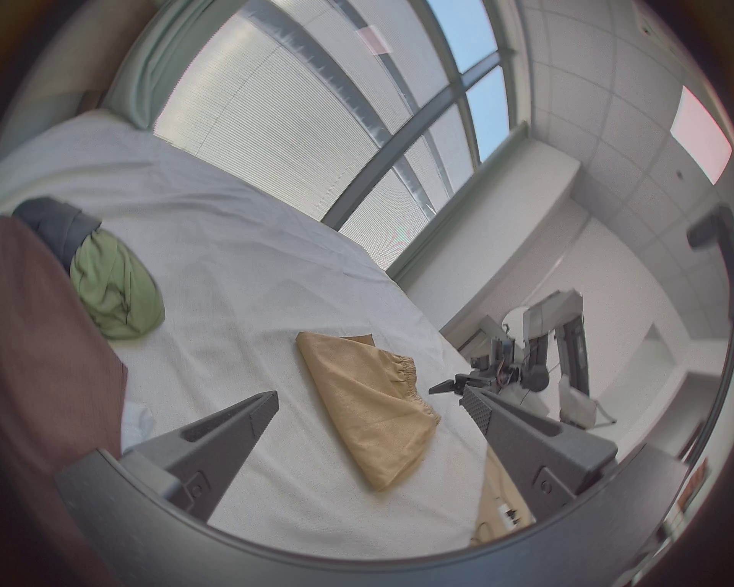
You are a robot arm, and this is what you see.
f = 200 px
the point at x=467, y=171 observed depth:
74 in
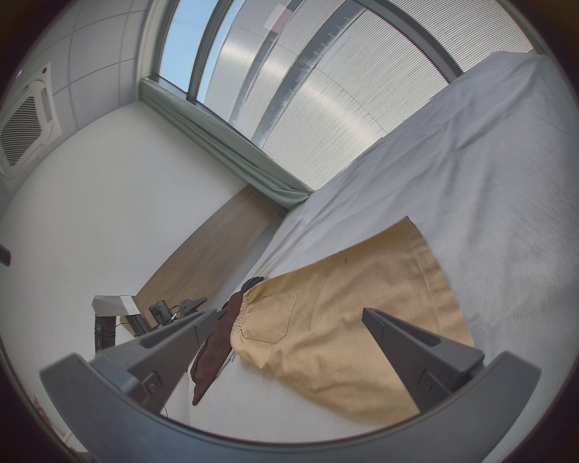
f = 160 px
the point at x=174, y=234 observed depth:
38 in
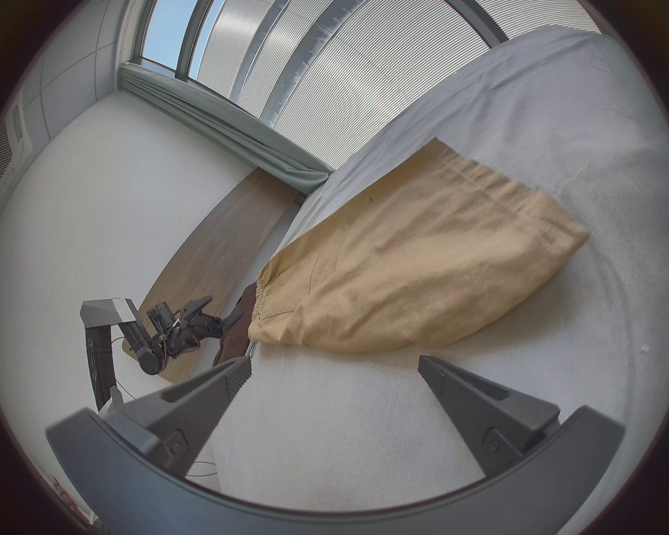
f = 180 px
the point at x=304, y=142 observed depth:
43 in
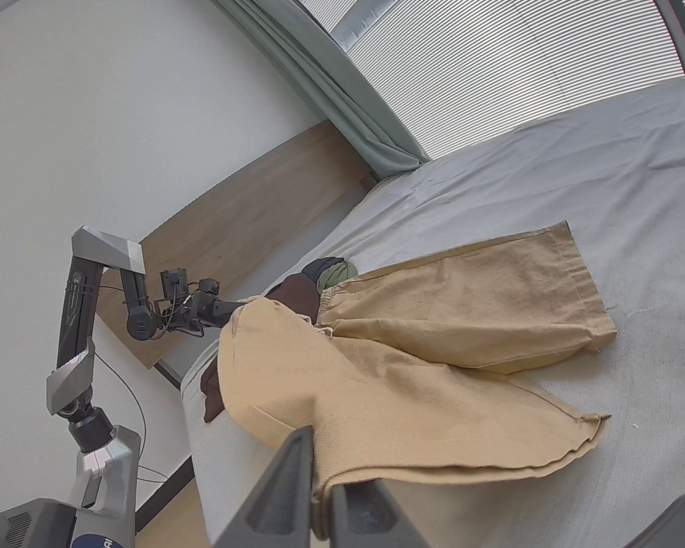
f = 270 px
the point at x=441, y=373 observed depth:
10 in
